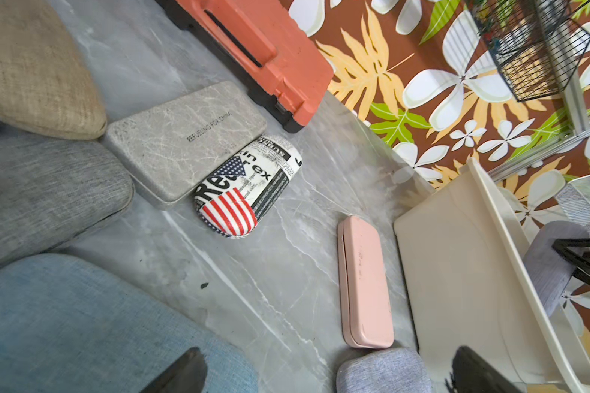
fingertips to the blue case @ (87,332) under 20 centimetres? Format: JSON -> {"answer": true}
